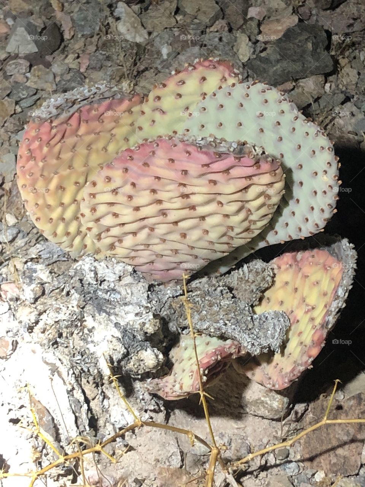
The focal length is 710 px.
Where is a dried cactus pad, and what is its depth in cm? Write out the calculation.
Pixel: (179, 205)
Endpoints: (83, 221), (281, 189)
Span in pixels = sqrt((281 - 83)^2 + (221 - 189)^2) = 201 px
Physical span ≈ 10.1 cm
Distance from the camera = focal length * physical span / span in pixels = 710 * 10.1 / 201 = 35.7 cm
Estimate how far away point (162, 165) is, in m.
0.335
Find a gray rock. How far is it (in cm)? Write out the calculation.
Pixel: (293, 56)
Endpoints: (249, 71), (327, 42)
Span in pixels = sqrt((327 - 249)^2 + (71 - 42)^2) = 83 px
Physical span ≈ 6.6 cm
Distance from the camera = focal length * physical span / span in pixels = 710 * 6.6 / 83 = 56.5 cm
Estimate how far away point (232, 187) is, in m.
0.339
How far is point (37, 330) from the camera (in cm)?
40.6
